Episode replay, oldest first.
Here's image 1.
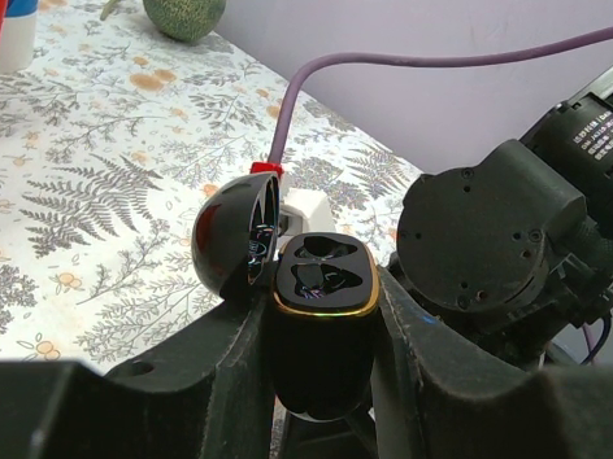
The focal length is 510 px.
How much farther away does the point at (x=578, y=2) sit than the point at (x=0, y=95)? 11.4 cm
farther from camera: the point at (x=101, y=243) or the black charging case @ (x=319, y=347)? the point at (x=101, y=243)
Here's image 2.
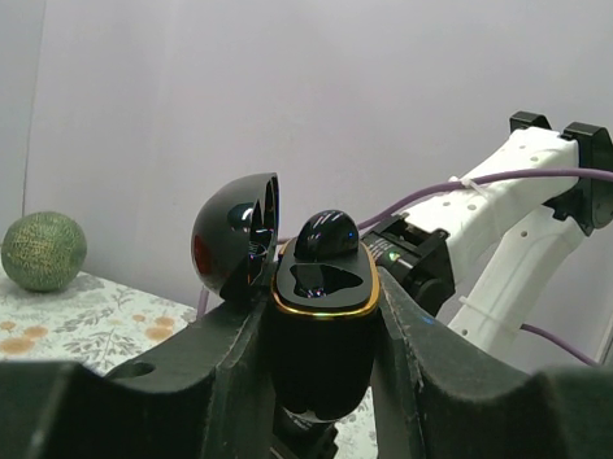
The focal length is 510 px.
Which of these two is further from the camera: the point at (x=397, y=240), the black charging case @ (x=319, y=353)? the point at (x=397, y=240)
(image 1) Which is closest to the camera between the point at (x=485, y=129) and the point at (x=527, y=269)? the point at (x=527, y=269)
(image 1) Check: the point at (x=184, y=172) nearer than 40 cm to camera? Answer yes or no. no
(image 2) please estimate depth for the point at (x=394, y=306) 10.8 cm
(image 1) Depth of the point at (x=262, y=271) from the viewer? 11.7 cm
